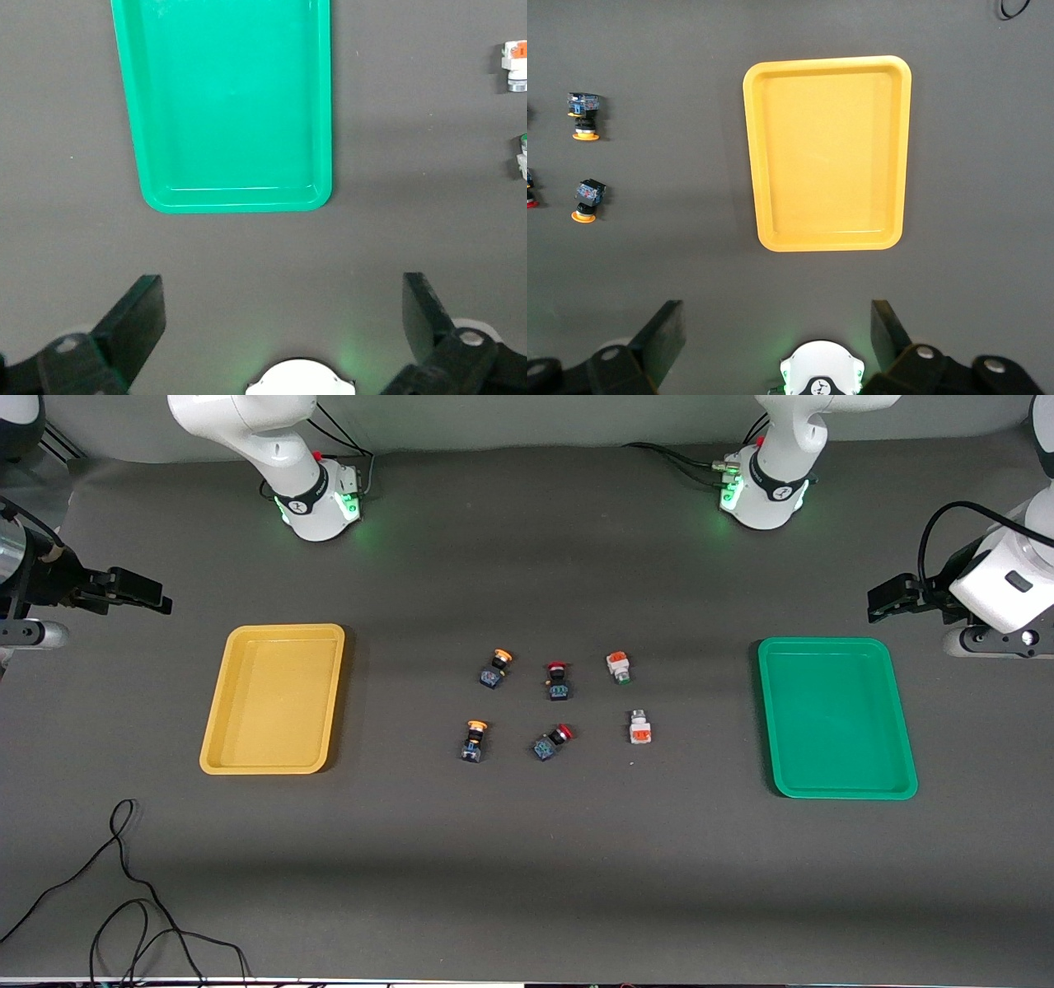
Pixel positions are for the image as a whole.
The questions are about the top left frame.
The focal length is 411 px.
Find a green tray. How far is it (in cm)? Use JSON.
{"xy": [222, 83], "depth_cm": 54.7}
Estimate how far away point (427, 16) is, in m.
0.52
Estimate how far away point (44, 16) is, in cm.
52.2
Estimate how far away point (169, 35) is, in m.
0.53
